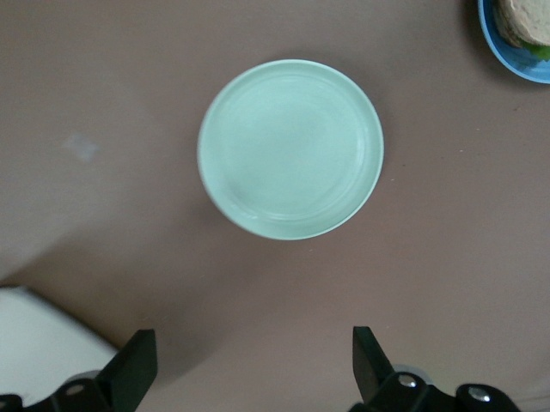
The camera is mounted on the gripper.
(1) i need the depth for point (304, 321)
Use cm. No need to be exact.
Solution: 49 cm
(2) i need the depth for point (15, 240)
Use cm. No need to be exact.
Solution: 42 cm
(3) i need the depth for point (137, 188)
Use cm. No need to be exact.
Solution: 40 cm
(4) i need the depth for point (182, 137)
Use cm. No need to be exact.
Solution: 37 cm
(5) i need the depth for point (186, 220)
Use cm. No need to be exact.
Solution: 42 cm
